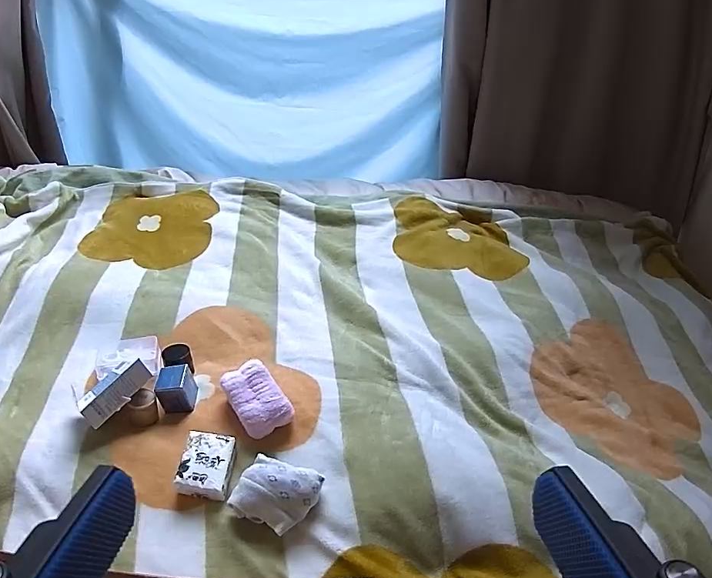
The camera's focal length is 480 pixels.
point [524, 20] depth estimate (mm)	883
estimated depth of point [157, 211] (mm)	816
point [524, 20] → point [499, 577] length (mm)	1037
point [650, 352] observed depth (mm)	632
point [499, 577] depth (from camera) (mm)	336
